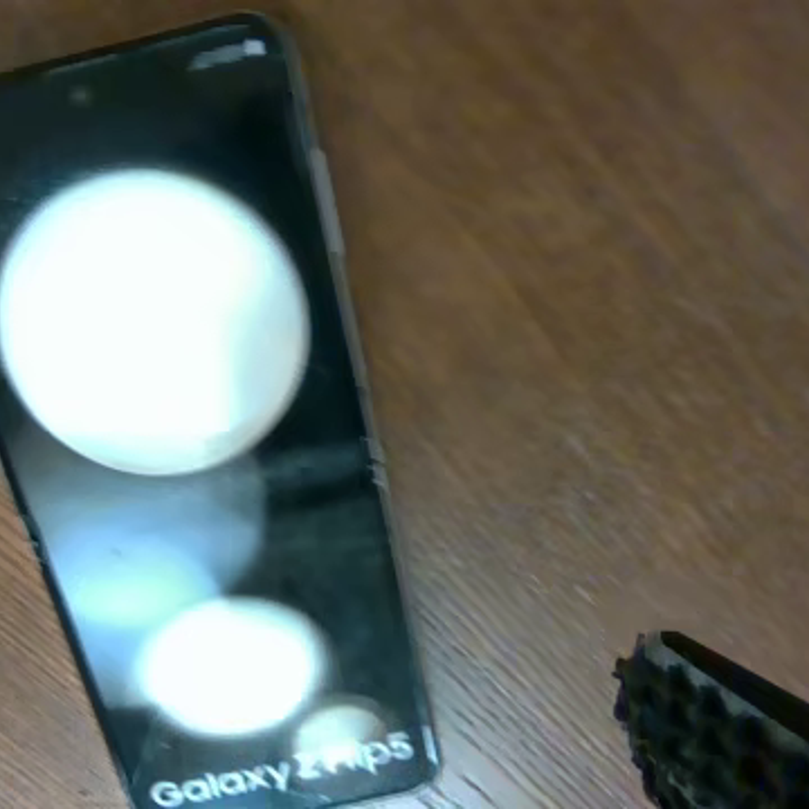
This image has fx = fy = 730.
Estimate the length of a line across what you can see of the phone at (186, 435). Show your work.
Real size ≈ 7.2 cm
Endpoints: (9, 480), (365, 391)
Apparent size = √((365 − 9)² + (480 − 391)²) = 367 px
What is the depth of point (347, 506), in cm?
14.7
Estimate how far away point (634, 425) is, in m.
0.150
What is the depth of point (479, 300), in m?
0.142
